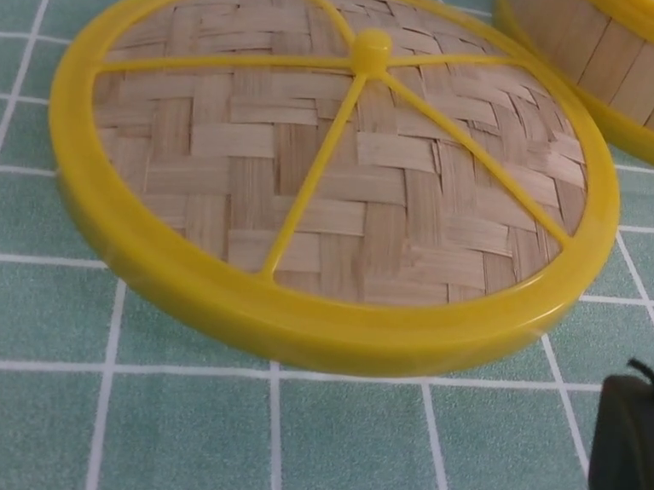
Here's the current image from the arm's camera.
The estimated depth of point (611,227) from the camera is 28.8 cm.
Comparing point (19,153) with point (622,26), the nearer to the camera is point (19,153).
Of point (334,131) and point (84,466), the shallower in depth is point (84,466).
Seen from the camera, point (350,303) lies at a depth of 23.5 cm.
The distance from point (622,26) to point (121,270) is 23.3 cm.
